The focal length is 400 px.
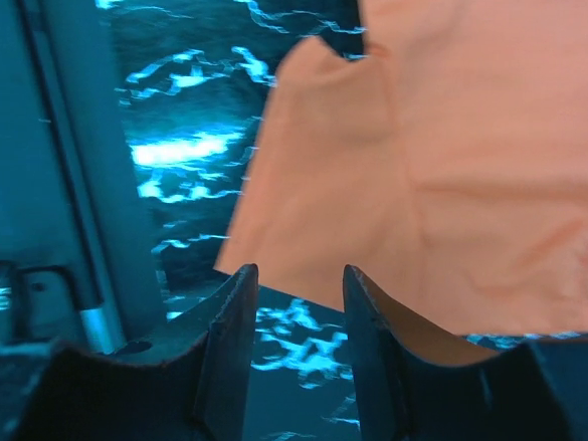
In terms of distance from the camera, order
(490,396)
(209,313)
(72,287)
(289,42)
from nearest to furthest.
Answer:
(490,396)
(209,313)
(289,42)
(72,287)

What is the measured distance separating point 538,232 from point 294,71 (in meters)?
0.195

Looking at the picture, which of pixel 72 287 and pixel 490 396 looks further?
pixel 72 287

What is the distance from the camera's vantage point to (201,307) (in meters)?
0.101

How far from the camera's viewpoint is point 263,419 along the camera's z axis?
0.289 meters

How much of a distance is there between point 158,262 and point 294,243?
0.088 meters

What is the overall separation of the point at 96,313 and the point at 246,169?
0.135 meters

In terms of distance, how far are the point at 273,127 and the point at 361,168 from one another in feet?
0.194

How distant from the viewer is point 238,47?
0.225 meters

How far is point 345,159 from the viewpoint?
0.241 meters

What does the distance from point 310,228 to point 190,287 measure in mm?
87

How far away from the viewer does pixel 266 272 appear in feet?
0.847

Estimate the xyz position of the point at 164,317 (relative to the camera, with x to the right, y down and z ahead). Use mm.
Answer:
(-88, 66, 268)

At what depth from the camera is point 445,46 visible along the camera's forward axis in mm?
232

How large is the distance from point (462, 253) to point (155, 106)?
0.215 metres

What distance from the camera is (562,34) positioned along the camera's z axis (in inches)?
9.32

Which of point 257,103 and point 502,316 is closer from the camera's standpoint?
point 257,103

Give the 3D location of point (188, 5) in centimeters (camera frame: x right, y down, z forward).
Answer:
(-5.8, -11.9, 21.7)

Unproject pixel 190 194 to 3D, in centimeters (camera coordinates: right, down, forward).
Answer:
(-6.4, -1.6, 24.4)

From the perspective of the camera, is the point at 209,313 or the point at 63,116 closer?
the point at 209,313

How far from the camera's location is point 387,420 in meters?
0.074

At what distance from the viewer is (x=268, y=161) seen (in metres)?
0.239

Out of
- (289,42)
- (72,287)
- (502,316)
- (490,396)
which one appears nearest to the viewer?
(490,396)
